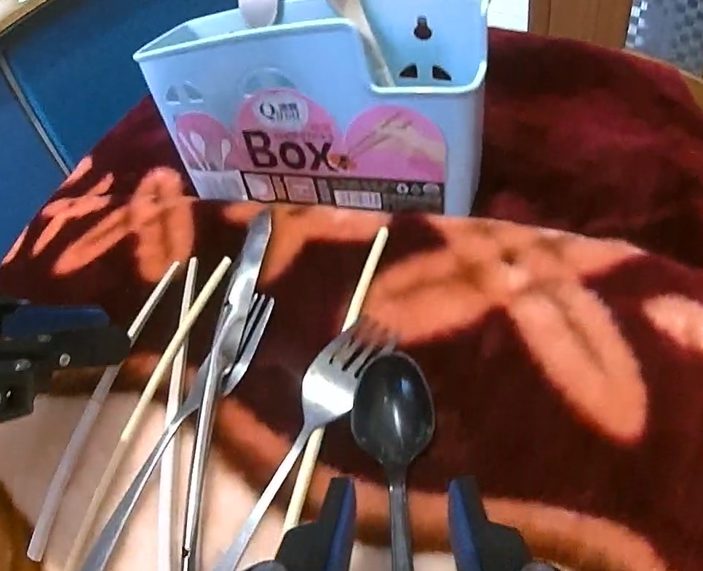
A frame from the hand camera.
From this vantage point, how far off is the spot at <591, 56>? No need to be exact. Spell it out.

Three hundred fifty-four millimetres

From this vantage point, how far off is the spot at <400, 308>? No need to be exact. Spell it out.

One hundred ninety-seven millimetres

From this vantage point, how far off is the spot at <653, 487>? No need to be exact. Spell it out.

One hundred twenty-four millimetres

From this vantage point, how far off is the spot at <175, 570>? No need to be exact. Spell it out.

One hundred thirty-nine millimetres

